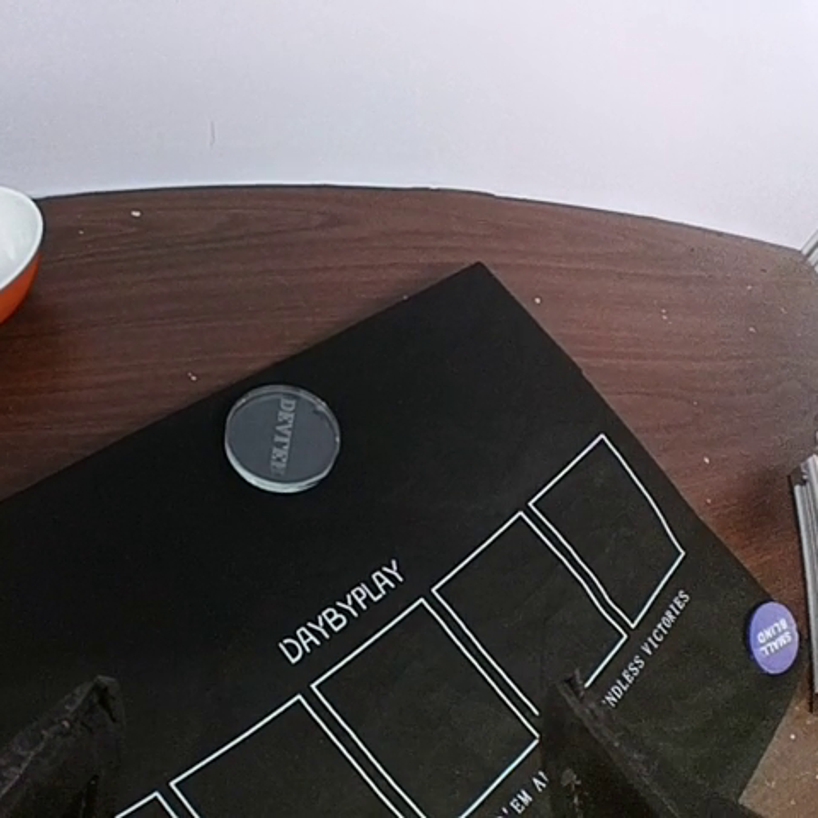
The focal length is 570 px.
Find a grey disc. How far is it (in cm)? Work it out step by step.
Position in the image: (282, 437)
Edges: (224, 438), (339, 438)
Size in pixels = 339 - 224 = 115 px
Real size ≈ 6.0 cm
Depth = focal length * real size / size in pixels = 570 * 6.0 / 115 = 29.7 cm
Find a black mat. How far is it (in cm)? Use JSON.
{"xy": [21, 614], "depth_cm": 22.6}
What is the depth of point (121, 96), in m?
0.349
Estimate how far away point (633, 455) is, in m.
0.330
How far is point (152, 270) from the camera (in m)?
0.356
